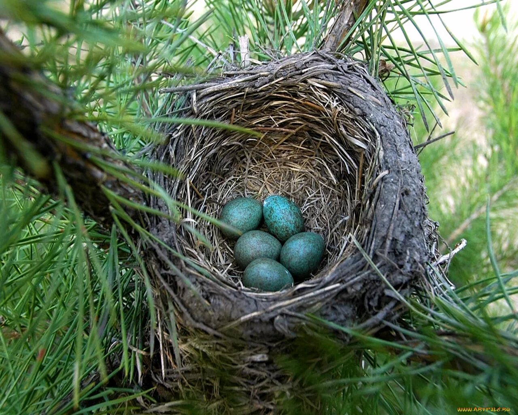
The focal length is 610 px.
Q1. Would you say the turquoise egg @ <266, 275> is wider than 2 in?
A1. No

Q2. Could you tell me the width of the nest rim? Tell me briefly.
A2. The nest rim measures 5 in across.

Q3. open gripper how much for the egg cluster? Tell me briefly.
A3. A grasp on the egg cluster requires a jaw opening of about 2 in.

